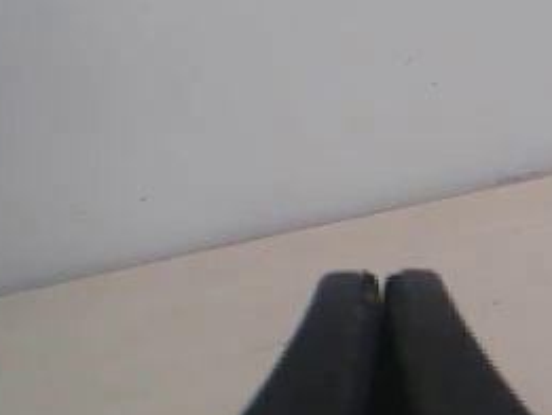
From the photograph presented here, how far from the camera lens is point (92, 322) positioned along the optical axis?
69.4 centimetres

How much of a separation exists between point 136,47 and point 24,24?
0.233 ft

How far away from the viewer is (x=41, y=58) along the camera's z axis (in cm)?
68.9

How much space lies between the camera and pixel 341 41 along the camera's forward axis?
0.688 metres

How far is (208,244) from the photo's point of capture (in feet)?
2.497

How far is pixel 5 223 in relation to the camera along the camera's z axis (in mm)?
747

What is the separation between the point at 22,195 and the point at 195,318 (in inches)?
6.31

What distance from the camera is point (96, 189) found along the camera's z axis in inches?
29.02

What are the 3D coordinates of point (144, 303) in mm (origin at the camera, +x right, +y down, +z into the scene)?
(-84, 61, 702)

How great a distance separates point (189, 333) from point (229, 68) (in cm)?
17.3

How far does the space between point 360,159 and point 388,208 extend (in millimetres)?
44

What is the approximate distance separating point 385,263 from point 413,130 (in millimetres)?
104

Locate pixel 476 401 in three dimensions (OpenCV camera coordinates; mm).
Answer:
(16, 16, 86)

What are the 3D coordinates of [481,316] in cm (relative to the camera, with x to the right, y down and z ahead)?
(11.5, 6.1, 59.1)

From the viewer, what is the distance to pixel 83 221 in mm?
748

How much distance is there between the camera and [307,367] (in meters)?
0.093

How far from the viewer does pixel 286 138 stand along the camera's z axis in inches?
28.42

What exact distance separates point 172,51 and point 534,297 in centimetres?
28.0
